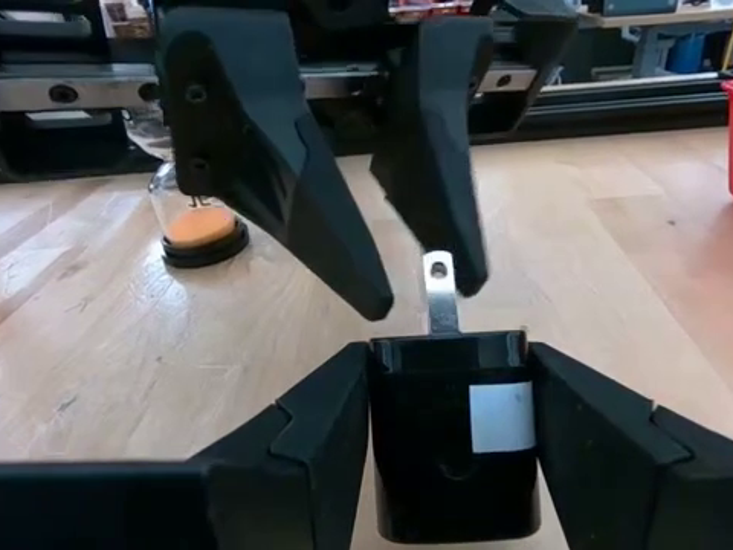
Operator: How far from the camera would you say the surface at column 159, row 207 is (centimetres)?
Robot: 26
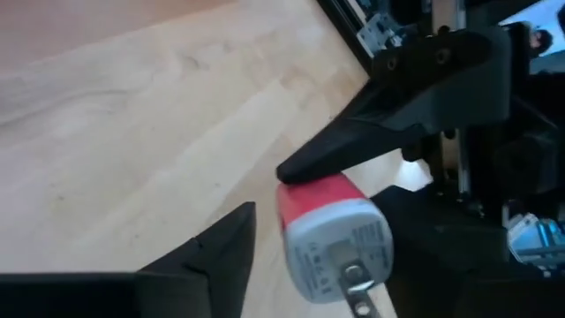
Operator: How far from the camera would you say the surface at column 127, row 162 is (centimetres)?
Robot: 18
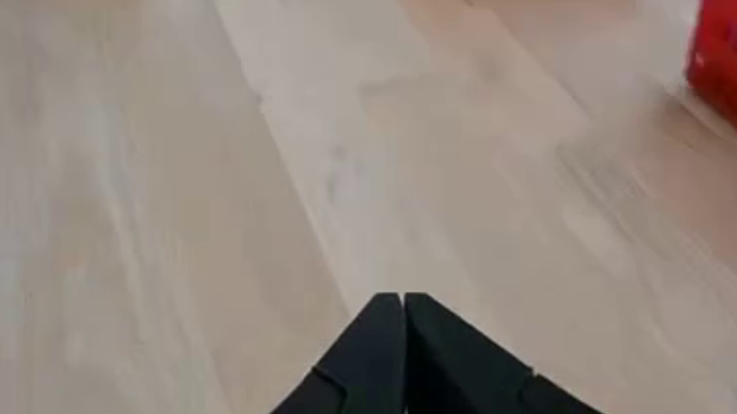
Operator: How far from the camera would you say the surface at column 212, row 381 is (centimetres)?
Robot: 20
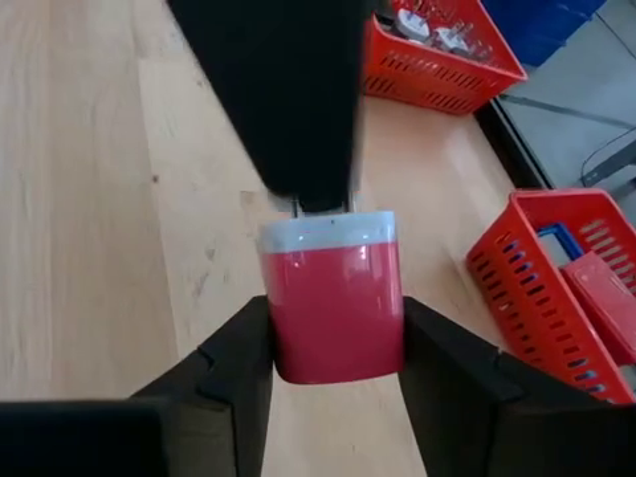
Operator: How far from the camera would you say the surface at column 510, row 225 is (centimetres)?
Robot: 26
